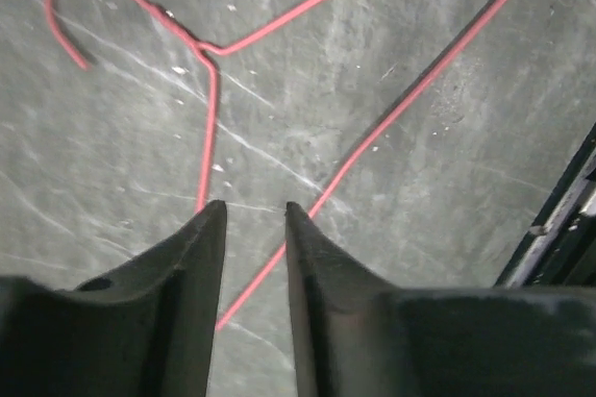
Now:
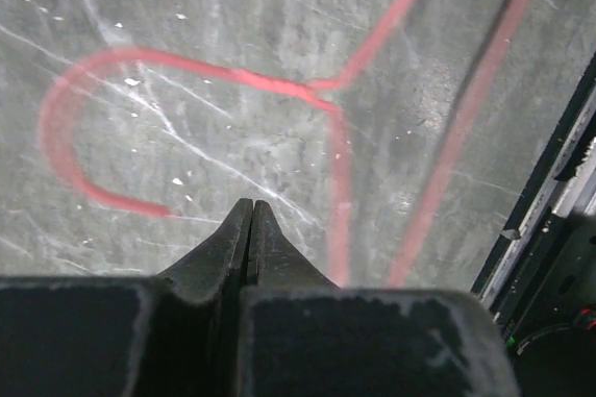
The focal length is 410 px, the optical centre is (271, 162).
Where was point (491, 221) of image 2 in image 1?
[520, 217]
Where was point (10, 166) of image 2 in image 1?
[57, 147]
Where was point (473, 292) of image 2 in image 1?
[497, 284]
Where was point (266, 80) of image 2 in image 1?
[311, 73]
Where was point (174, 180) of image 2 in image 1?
[215, 166]
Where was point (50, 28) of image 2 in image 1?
[103, 15]
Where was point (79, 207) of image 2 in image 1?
[121, 189]
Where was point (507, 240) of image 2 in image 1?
[533, 235]
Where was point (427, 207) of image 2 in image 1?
[459, 201]
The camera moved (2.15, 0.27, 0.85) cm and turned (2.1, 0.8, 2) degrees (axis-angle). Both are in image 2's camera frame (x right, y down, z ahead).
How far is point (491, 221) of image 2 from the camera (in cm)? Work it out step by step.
In image 1: (520, 217)
Lens distortion: small
With the camera's turn undone = (520, 217) rotated by (-2.1, -0.8, -2) degrees = (516, 223)
Shift in x = 516 − 491 = 25 px
Pixels from centre = 516 − 271 = 245 px
Depth = (focal length × move right − pixels from centre × move ahead) / shift = (410 × 2.15 − 245 × 0.85) / 25 = (881.5 − 208.25) / 25 = 673.25 / 25 = 26.9 cm
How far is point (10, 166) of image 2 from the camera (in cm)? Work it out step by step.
In image 1: (57, 147)
Lens distortion: small
With the camera's turn undone = (57, 147) rotated by (-2.1, -0.8, -2) degrees = (50, 170)
Shift in x = 50 − 10 = 40 px
Pixels from centre = 50 − 271 = -221 px
Depth = (focal length × move right − pixels from centre × move ahead) / shift = (410 × 2.15 − (-221) × 0.85) / 40 = (881.5 − (-187.85)) / 40 = 1069.35 / 40 = 26.7 cm
